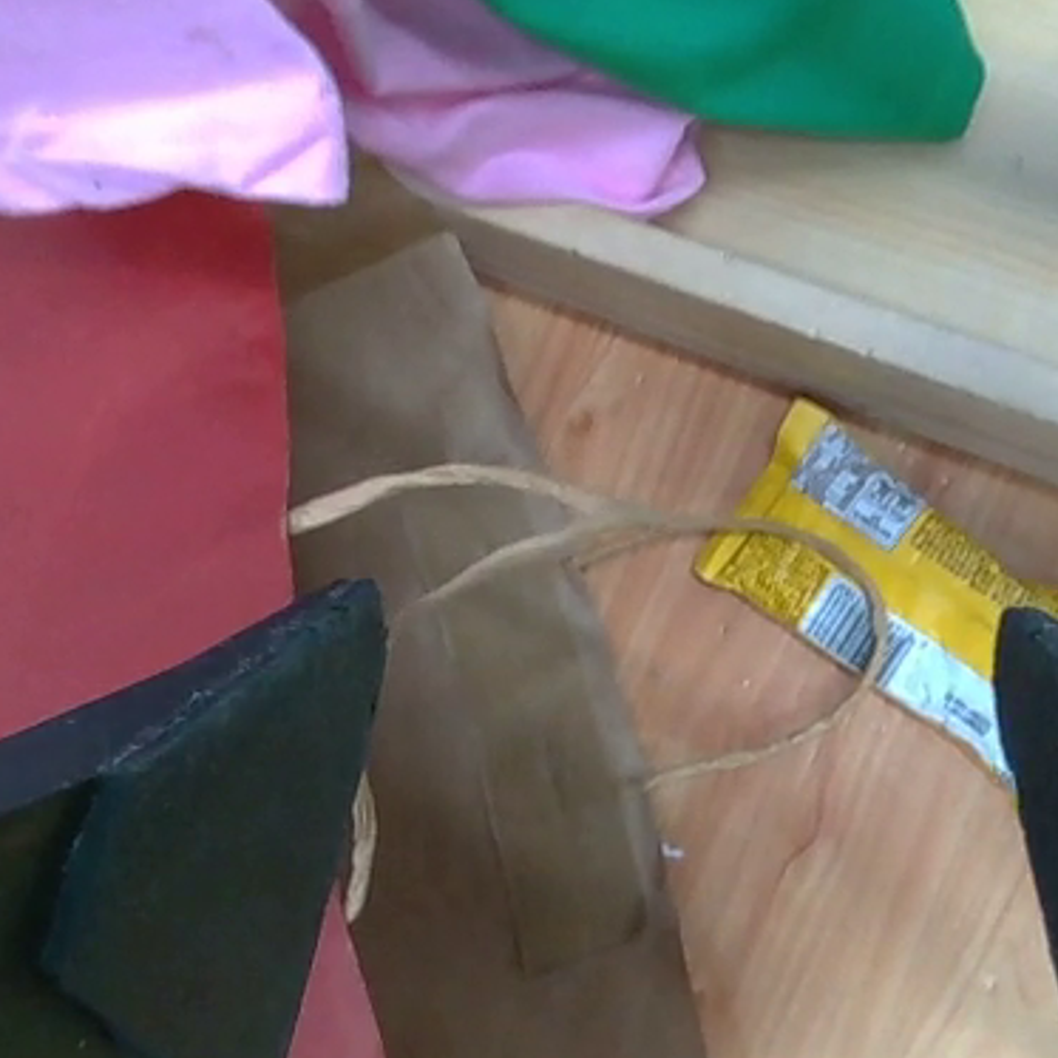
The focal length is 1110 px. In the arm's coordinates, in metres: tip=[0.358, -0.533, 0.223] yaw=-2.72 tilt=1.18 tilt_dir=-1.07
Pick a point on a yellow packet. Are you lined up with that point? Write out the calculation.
Yellow packet: at (945, 591)
Where the gripper would land if lowered vertically: (806, 727)
Offset right in the image: about 0.042 m
Offset up in the image: about 0.037 m
Image right, in the arm's axes = (cos(yaw), sin(yaw)) = (cos(-2.72), sin(-2.72)) = (-0.912, -0.409)
Image up, in the arm's axes = (-sin(yaw), cos(yaw)) = (0.409, -0.912)
Move = offset right * image right + offset up * image up = 0.042 * (-0.912, -0.409) + 0.037 * (0.409, -0.912) = (-0.023, -0.051) m
Goal = tip + move = (0.358, -0.533) + (-0.023, -0.051) = (0.335, -0.584) m
Distance to move = sqrt((-0.023)^2 + (-0.051)^2) = 0.056 m
Lined up (within 0.02 m)? 0.056 >= 0.02, so no
